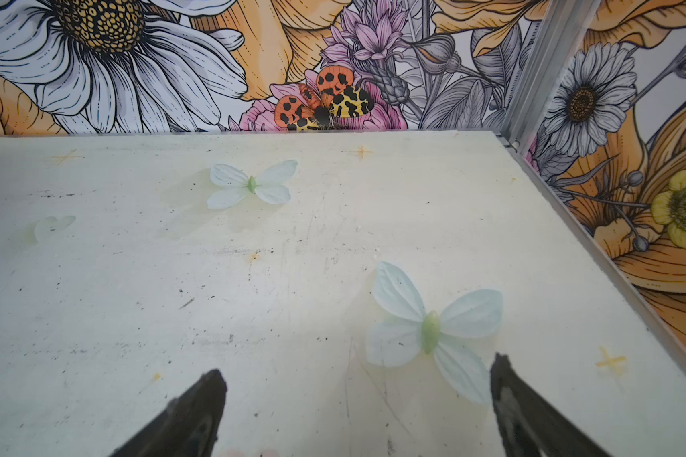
Query: camera to the pale butterfly motif near x=418, y=330 distance pls
[cm]
Result: 19.8 cm
Query: What's the left-right separation from the fingertips to the pale butterfly motif near x=418, y=330? [cm]
Result: 4.5 cm to the right
